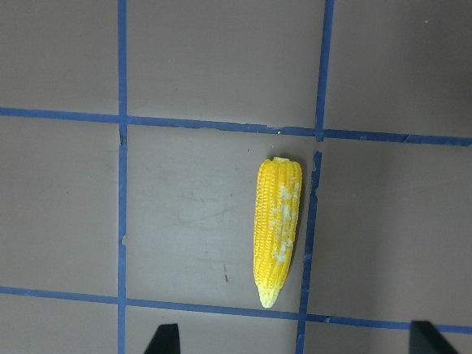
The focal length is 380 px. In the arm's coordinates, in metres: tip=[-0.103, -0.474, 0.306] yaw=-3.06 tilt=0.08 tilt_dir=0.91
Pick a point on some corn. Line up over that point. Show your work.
Corn: at (279, 186)
Going straight down, the gripper lands at: (286, 207)
Error right in the picture ≈ -0.008 m
Error up in the picture ≈ 0.024 m
Picture right, in the arm's axes = (cos(yaw), sin(yaw)) = (cos(-3.06), sin(-3.06)) = (-0.997, -0.082)
Picture up, in the arm's axes = (-sin(yaw), cos(yaw)) = (0.082, -0.997)
Move = error right × picture right + error up × picture up = -0.008 × (-0.997, -0.082) + 0.024 × (0.082, -0.997) = (0.010, -0.023) m
New position = tip + move = (-0.103, -0.474) + (0.010, -0.023) = (-0.093, -0.497) m
Distance to move = √(0.010² + (-0.023)²) = 0.025 m
Lined up to begin with (within 0.02 m)? 0.025 ≥ 0.02, so no
